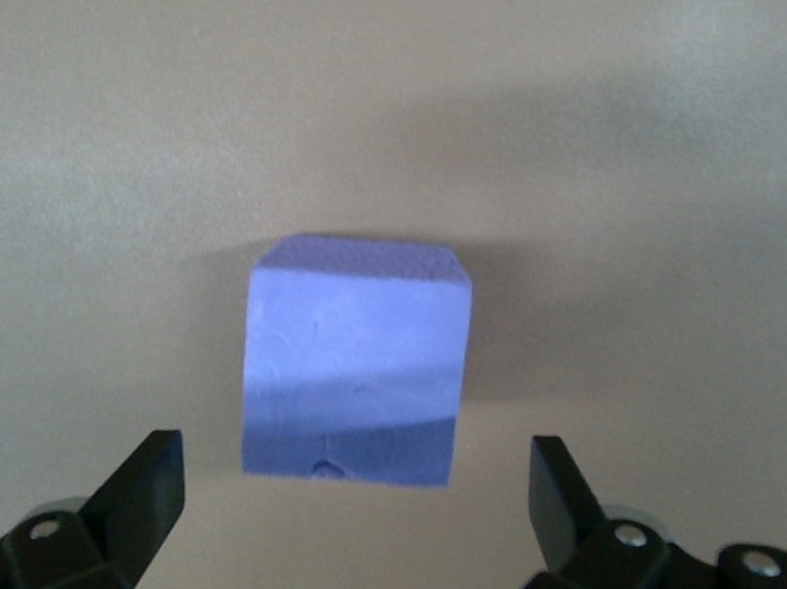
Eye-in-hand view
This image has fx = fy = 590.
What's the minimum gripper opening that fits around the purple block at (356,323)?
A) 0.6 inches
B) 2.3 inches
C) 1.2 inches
B)
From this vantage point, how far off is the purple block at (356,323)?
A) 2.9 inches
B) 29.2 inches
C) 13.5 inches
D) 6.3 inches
D)
